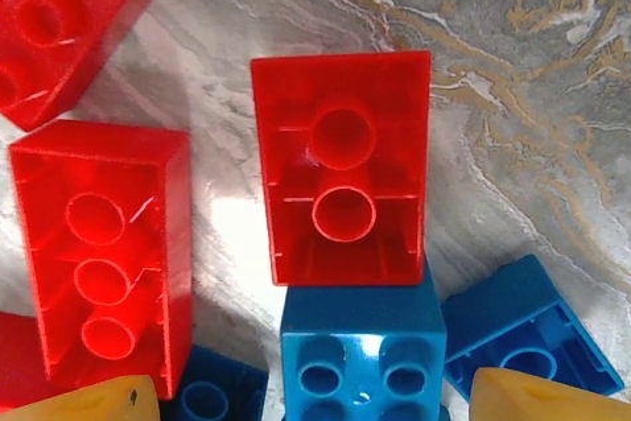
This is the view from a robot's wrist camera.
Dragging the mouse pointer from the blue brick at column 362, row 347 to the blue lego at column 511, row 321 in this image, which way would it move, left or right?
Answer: right
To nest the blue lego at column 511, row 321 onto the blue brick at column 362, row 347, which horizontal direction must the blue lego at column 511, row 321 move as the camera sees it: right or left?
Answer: left
